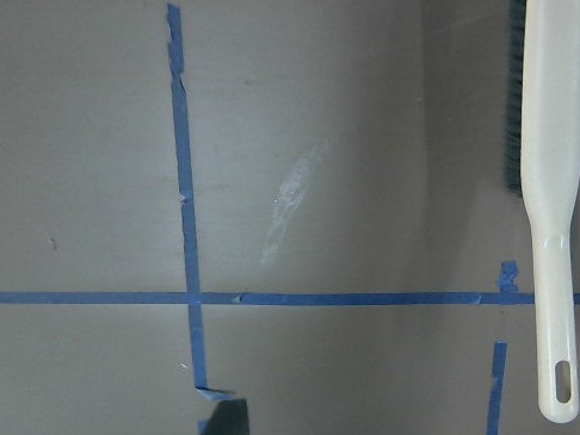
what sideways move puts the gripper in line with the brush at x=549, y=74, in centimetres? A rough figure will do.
Right: 9 cm.
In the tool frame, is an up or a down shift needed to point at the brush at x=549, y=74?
Up.
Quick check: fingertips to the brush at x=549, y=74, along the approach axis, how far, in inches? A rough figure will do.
7 in.
